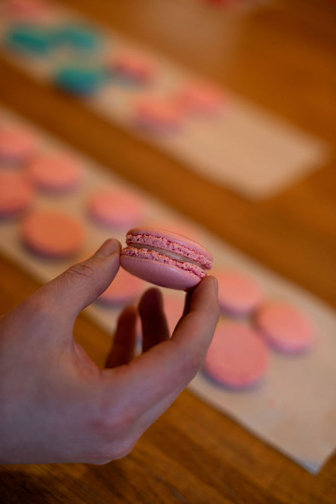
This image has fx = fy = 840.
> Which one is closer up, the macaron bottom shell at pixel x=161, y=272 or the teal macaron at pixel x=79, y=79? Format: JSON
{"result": "macaron bottom shell"}
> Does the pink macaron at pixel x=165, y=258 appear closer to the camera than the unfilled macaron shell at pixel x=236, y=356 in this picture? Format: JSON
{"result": true}
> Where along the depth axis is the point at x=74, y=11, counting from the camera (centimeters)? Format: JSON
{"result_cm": 100.4}
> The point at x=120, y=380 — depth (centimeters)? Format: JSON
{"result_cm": 36.1}
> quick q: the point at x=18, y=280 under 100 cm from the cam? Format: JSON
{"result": true}
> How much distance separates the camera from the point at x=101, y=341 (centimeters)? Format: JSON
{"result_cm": 51.6}
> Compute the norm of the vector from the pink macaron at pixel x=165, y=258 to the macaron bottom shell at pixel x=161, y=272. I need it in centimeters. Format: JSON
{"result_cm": 0.7}
